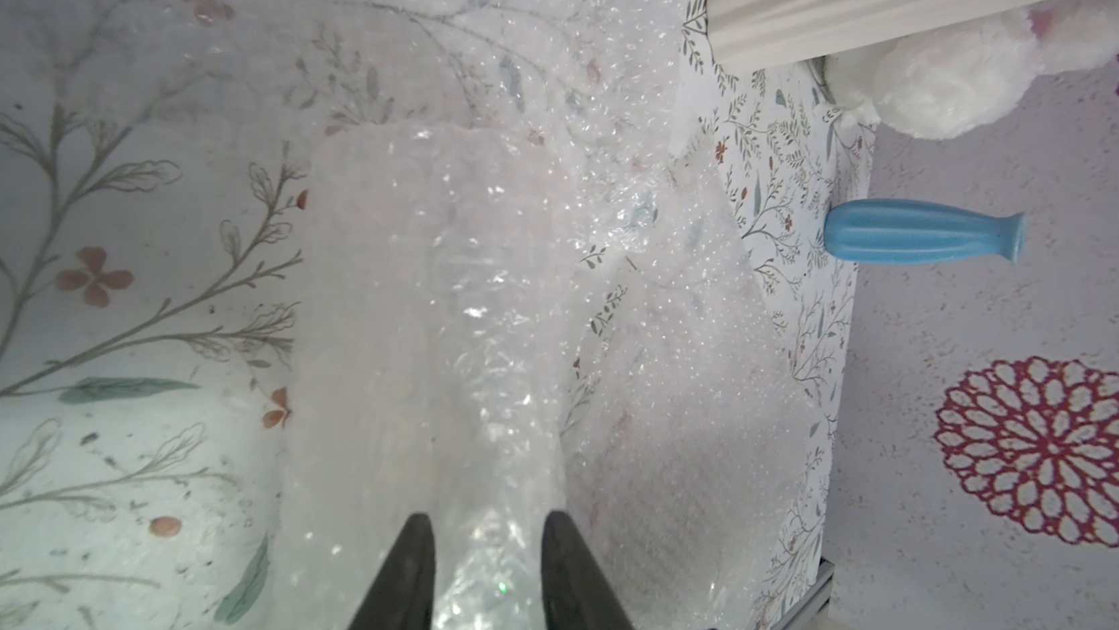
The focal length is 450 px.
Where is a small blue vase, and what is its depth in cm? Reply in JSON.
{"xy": [878, 231], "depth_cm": 41.8}
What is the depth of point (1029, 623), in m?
0.48
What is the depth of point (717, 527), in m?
0.34
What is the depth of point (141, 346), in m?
0.12
